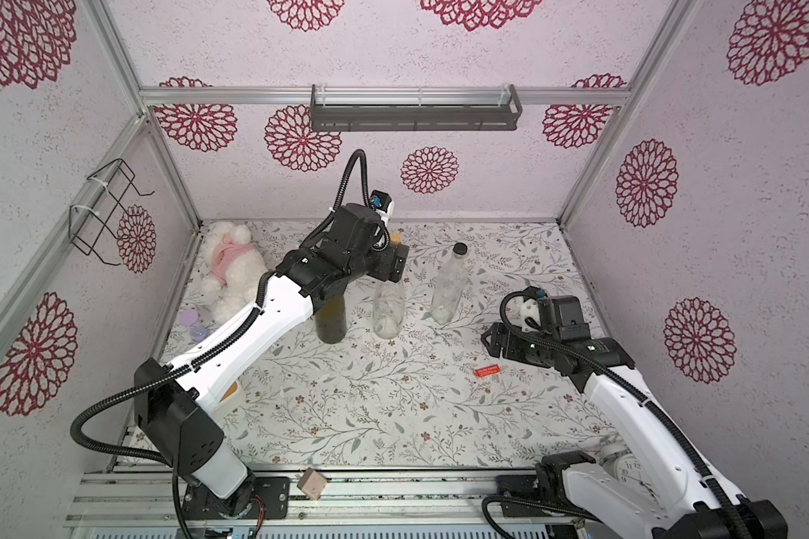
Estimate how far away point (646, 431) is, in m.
0.47
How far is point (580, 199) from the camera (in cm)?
118.5
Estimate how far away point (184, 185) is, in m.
1.16
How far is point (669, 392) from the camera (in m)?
0.87
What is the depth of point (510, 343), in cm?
72.7
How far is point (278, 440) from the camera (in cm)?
82.8
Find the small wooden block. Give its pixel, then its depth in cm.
(313, 484), 75.4 cm
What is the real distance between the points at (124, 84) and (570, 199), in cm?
125.1
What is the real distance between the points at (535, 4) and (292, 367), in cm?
96.0
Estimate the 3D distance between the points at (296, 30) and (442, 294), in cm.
68.8
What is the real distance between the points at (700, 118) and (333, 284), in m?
0.82
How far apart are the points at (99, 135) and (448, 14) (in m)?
0.79
